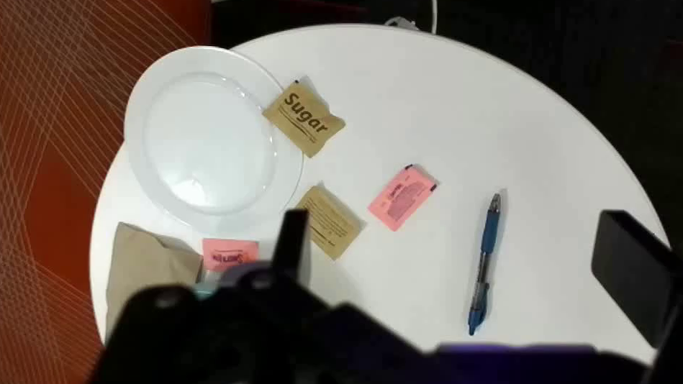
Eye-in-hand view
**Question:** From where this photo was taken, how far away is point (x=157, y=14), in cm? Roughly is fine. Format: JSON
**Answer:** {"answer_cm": 73}

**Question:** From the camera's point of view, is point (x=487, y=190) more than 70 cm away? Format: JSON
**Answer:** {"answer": false}

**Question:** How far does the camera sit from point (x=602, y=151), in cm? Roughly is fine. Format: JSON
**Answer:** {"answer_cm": 43}

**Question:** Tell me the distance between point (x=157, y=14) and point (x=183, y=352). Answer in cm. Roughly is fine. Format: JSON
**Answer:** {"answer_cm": 73}

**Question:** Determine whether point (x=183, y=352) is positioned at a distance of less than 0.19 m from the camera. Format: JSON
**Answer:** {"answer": true}

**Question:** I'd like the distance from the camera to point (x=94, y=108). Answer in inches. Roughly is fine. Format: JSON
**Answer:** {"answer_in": 31}

